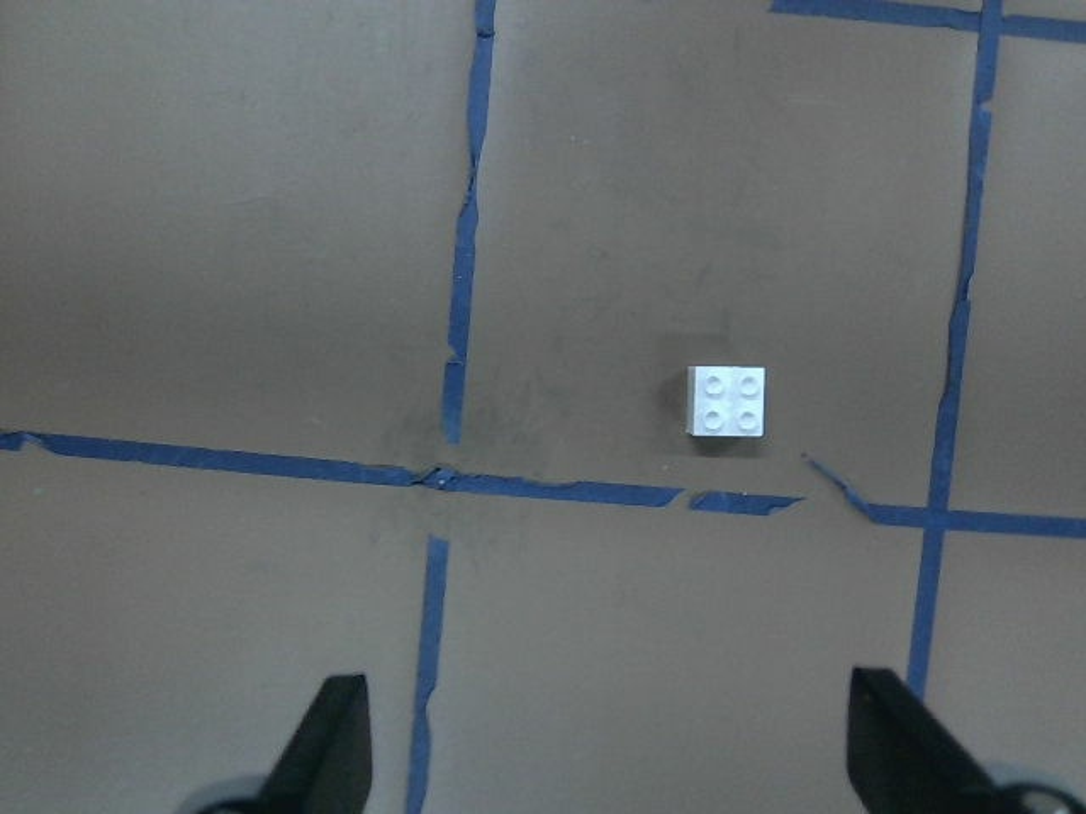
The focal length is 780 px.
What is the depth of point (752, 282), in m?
0.375
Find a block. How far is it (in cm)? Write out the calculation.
Pixel: (725, 397)
Opposite edges: (688, 401), (764, 401)
Size in the image = 764 − 688 = 76 px
Actual size ≈ 3.5 cm
Depth = focal length × actual size / size in the image = 780 × 3.5 / 76 = 35.9 cm
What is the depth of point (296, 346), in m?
0.377
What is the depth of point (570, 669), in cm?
38.3
